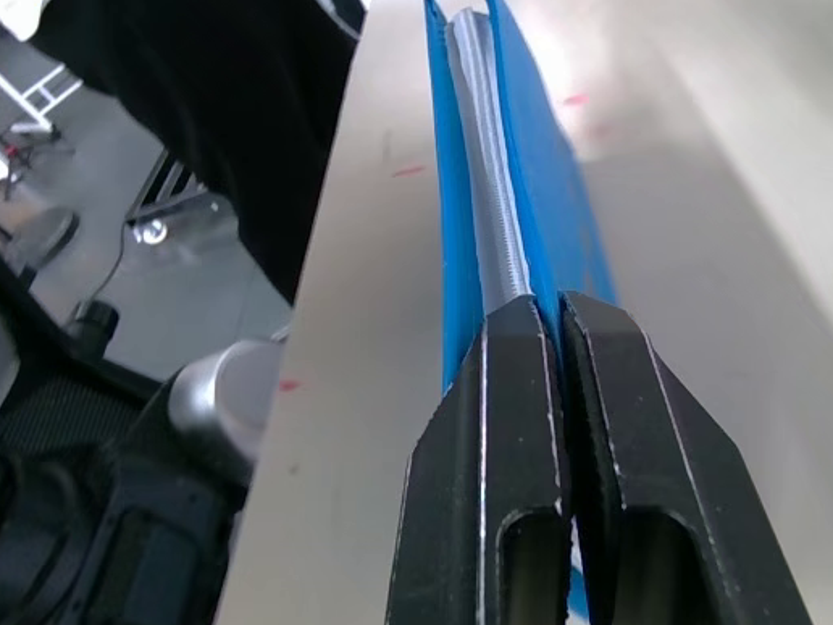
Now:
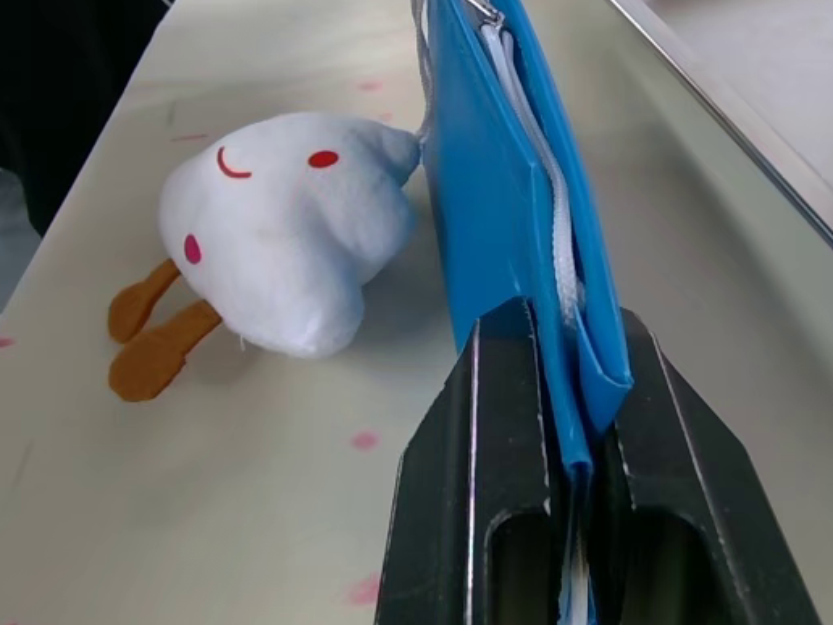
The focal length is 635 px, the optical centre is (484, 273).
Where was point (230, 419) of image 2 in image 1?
hidden
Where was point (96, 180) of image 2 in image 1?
[333, 221]
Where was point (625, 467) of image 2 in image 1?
on the gripper
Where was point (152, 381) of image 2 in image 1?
hidden
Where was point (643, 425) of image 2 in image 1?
on the gripper
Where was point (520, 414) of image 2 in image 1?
on the gripper
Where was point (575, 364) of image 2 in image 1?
on the gripper
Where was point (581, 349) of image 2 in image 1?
on the gripper
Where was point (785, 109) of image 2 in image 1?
out of view
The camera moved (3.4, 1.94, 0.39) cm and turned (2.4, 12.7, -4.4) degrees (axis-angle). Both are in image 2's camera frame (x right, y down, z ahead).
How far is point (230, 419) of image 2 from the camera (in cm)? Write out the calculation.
In image 1: hidden, so can't triangulate
Depth ≈ 16.8 cm
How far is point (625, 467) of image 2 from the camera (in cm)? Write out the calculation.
In image 1: it moves with the camera, so can't triangulate
Depth ≈ 6.1 cm
